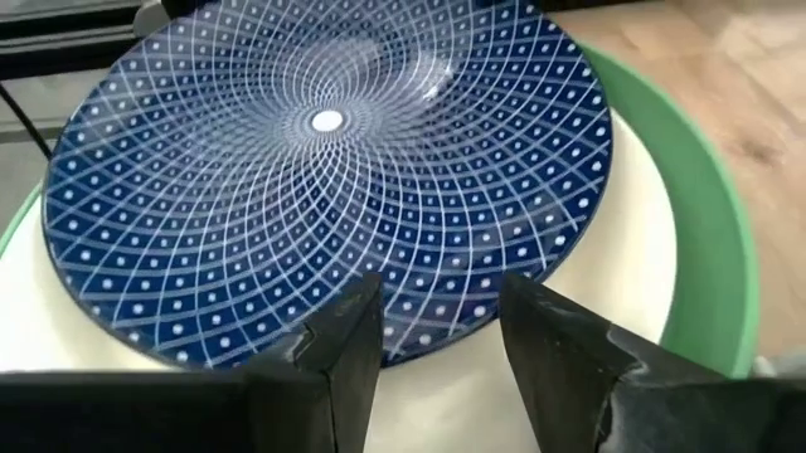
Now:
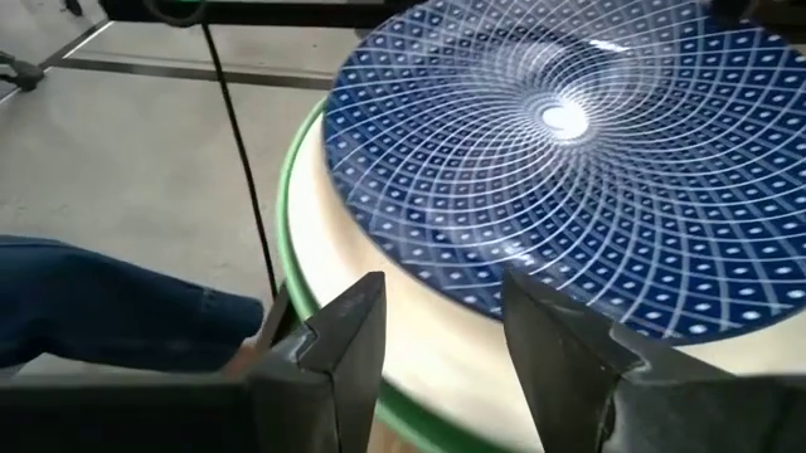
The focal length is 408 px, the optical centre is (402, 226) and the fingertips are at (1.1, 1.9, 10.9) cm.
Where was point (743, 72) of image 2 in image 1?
[509, 46]
